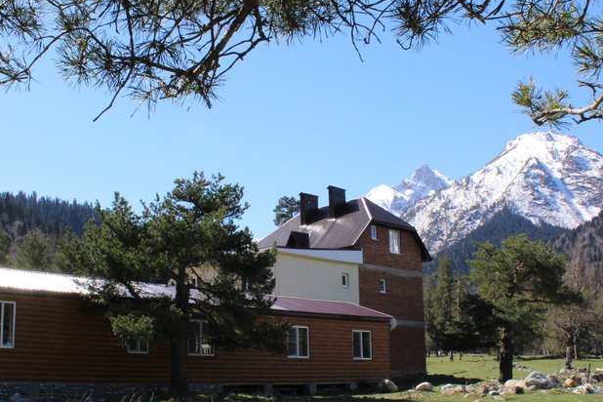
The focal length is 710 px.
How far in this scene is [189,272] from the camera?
24602mm

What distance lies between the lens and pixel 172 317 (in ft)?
67.4

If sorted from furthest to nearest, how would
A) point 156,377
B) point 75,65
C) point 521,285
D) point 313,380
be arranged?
point 521,285
point 313,380
point 156,377
point 75,65

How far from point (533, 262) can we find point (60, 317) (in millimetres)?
23656

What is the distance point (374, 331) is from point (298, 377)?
18.0ft

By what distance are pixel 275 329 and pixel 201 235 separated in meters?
3.83

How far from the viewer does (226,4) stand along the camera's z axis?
5393mm

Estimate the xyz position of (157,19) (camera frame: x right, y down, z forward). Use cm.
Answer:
(-105, -132, 529)

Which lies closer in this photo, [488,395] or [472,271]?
[488,395]

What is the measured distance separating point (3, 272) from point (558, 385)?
2015 centimetres

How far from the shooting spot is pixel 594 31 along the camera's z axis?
5627 mm

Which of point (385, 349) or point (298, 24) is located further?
point (385, 349)

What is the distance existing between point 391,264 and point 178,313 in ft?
73.4

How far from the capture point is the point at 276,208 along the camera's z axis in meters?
58.0

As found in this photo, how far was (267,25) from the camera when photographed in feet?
18.1

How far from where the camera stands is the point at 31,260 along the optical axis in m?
63.6

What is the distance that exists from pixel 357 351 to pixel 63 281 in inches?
530

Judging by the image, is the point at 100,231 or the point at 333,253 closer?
the point at 100,231

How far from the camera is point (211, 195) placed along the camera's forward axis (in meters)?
22.8

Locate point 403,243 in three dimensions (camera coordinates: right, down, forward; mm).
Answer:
(6131, 2568, 42420)

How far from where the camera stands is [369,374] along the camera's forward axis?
103 feet

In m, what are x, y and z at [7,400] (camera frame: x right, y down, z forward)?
(-8.41, 5.71, 20.12)

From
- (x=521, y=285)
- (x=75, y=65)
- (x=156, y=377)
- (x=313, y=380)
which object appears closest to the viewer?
(x=75, y=65)
